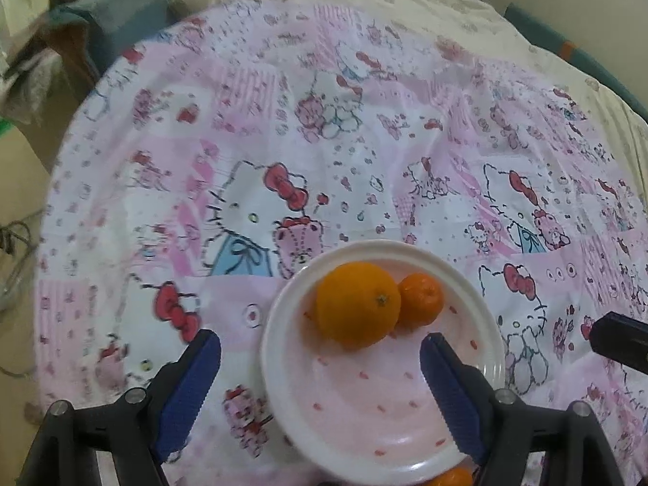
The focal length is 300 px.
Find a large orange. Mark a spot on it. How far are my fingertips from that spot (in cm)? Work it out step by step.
Where the fingertips would meet: at (318, 334), depth ≈ 13.1 cm
Large orange: at (359, 298), depth ≈ 19.8 cm
Ahead = object depth - fingertip depth = 19.8 - 13.1 = 6.7 cm
Right of the fingertips ≈ 2.7 cm
Down from the fingertips ≈ -0.7 cm
Total distance = sqrt(ahead^2 + right^2 + down^2) = sqrt(6.7^2 + 2.7^2 + (-0.7)^2) = 7.3 cm
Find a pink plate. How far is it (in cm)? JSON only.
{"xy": [361, 414], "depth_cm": 20.1}
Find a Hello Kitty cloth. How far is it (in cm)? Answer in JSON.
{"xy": [262, 135], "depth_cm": 32.3}
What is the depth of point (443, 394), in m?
0.086
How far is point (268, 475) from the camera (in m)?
0.167
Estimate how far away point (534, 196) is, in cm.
32.8
